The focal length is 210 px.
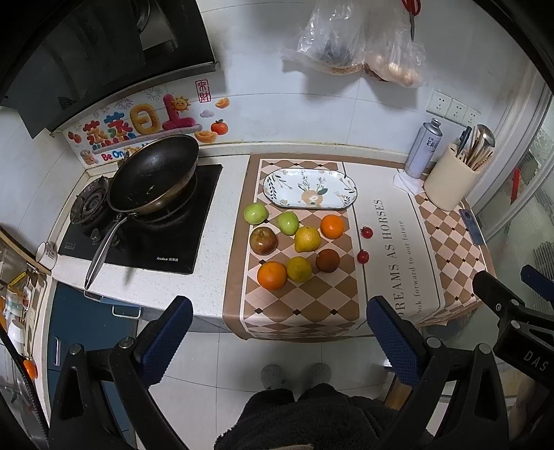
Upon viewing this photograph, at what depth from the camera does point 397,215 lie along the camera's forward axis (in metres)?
0.583

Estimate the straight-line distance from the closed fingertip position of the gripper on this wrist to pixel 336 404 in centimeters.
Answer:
32.4

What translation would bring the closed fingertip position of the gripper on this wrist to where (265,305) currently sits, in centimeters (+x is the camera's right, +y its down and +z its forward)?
(-2.8, 12.2, 32.8)

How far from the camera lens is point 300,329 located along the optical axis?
48.3 cm

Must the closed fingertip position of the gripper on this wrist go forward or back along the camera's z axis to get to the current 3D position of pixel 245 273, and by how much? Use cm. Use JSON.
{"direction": "forward", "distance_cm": 36.9}

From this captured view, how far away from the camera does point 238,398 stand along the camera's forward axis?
3.007 ft

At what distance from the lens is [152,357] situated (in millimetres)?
65

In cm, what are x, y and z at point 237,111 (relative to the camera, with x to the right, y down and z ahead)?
(-13.1, -40.1, 59.7)

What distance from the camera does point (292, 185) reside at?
63.6 centimetres

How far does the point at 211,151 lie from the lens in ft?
2.372

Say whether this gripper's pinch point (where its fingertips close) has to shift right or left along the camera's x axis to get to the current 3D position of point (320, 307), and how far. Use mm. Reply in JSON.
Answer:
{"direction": "right", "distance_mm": 96}

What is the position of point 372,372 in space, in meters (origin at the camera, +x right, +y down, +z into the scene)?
(0.556, 0.807, 0.971)

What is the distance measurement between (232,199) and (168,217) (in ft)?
0.672

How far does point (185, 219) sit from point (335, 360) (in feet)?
3.492

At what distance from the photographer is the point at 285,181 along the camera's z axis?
64.6cm

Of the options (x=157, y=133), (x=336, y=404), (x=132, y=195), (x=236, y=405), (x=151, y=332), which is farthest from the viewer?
(x=236, y=405)

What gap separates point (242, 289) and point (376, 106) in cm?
68.0

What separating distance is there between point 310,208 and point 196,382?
1.150 meters

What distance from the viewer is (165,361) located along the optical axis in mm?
74

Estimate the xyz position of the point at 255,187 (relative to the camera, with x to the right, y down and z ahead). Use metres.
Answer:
(-0.072, -0.147, 0.645)

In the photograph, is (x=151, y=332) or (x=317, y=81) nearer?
(x=151, y=332)

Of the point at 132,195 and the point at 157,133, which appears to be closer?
the point at 132,195

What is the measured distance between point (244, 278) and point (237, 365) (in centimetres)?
83.8

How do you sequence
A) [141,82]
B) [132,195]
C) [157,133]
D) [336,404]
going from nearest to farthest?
1. [336,404]
2. [141,82]
3. [132,195]
4. [157,133]

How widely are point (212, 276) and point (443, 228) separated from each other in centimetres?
72.4

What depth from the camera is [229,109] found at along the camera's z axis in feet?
1.934

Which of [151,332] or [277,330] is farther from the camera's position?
[277,330]
